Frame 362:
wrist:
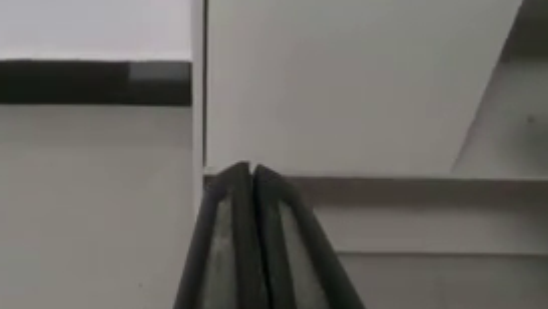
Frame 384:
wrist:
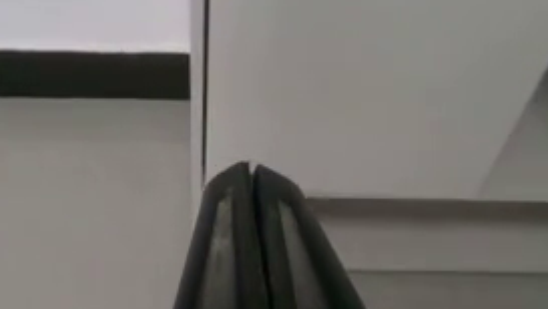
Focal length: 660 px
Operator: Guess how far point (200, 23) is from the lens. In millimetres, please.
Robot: 482
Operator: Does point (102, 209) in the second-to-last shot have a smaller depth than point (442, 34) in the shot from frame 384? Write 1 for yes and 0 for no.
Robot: 0
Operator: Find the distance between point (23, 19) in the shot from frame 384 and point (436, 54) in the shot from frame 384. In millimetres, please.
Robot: 527
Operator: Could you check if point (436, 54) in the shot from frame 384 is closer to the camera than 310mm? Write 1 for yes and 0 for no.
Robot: 0
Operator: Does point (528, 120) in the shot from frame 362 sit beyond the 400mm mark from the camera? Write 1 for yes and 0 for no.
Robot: 1
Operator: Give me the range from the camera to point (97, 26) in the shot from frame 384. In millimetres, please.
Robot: 826
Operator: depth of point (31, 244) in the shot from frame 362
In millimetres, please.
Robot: 788
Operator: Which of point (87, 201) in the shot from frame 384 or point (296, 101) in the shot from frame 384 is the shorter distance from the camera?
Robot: point (296, 101) in the shot from frame 384
